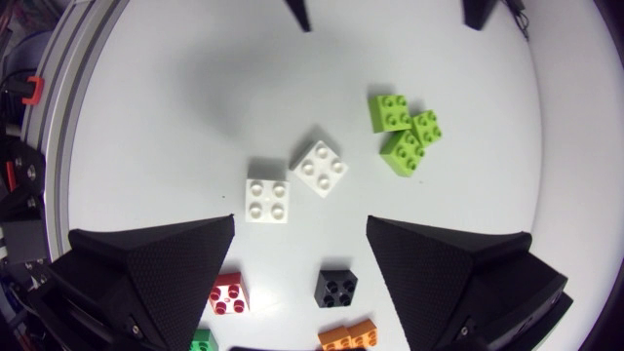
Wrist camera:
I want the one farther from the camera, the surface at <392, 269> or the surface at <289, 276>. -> The surface at <289, 276>
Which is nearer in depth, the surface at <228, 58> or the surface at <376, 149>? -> The surface at <228, 58>
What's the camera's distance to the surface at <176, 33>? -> 0.151 m
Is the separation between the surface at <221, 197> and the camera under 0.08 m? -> No
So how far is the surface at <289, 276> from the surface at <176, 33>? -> 0.242 m
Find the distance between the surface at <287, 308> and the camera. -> 0.180 m
